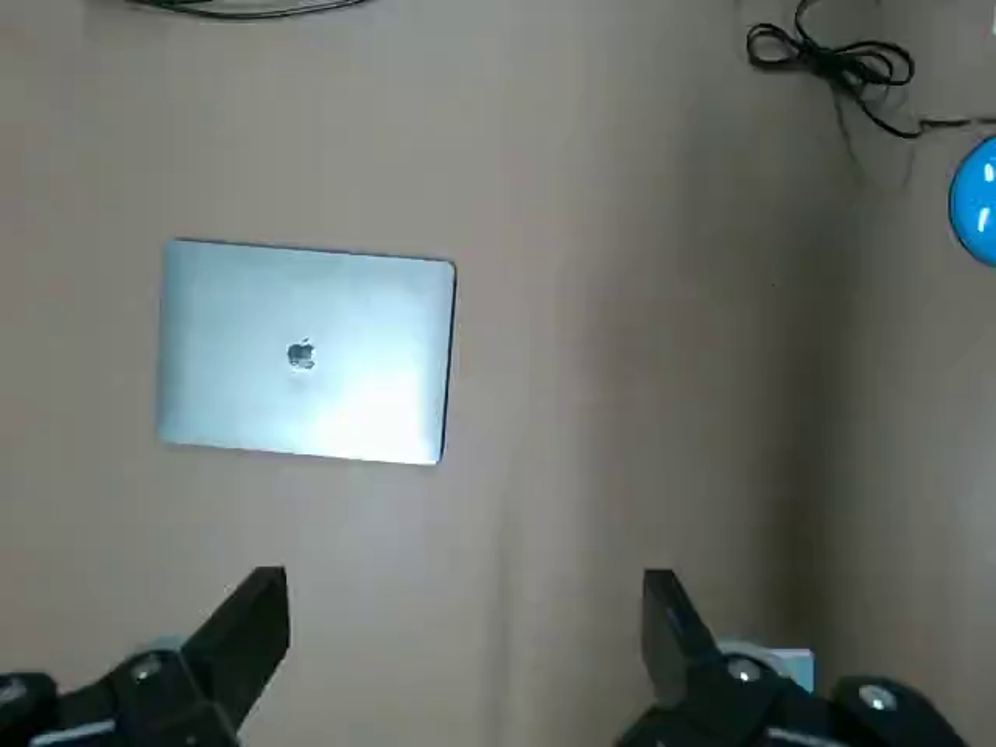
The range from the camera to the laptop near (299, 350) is 62.7 cm.
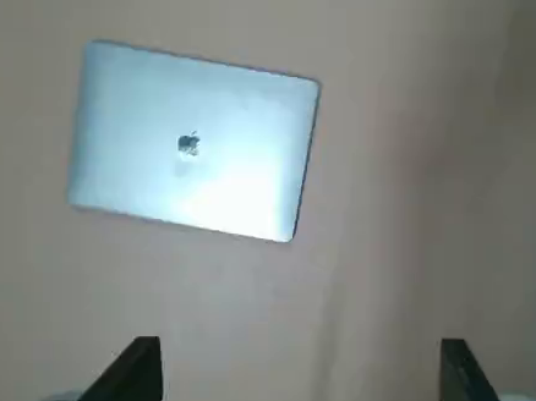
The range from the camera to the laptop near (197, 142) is 61.0 cm.
